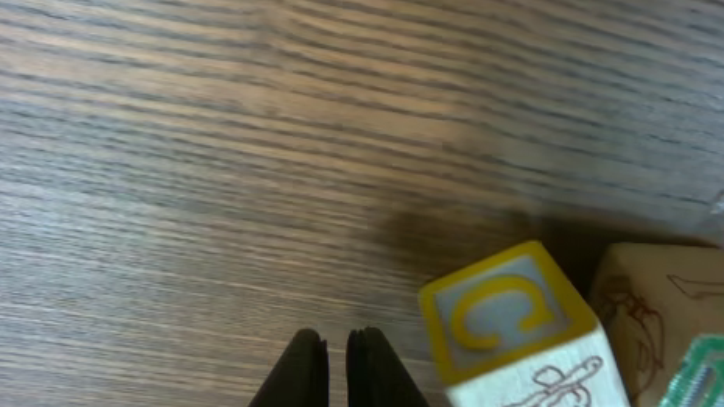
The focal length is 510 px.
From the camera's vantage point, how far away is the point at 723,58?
9.9 centimetres

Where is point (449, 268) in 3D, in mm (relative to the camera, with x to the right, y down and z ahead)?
(20, 15, 117)

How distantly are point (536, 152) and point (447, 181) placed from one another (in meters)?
0.019

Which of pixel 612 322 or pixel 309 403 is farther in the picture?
pixel 612 322

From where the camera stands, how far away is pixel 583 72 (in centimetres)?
9.8

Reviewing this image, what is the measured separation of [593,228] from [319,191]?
0.202 ft

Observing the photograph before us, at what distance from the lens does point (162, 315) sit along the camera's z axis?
118 mm

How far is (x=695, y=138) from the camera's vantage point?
10.6cm

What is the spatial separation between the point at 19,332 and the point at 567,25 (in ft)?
0.452

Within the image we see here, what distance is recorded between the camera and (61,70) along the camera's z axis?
0.091m

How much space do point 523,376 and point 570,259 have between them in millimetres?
37

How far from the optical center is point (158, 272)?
11.3 cm

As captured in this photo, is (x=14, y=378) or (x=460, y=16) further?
(x=14, y=378)

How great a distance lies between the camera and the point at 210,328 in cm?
12.1

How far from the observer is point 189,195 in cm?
10.5

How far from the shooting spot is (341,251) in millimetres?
113

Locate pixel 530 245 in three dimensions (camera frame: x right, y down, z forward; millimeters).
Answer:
(37, 9, 112)

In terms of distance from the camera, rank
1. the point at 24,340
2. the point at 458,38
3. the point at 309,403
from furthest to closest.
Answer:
the point at 24,340, the point at 458,38, the point at 309,403

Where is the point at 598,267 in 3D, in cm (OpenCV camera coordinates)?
(5.4, 1.4, 11.8)

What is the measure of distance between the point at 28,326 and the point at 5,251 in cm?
2.1

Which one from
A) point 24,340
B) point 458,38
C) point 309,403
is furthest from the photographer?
point 24,340
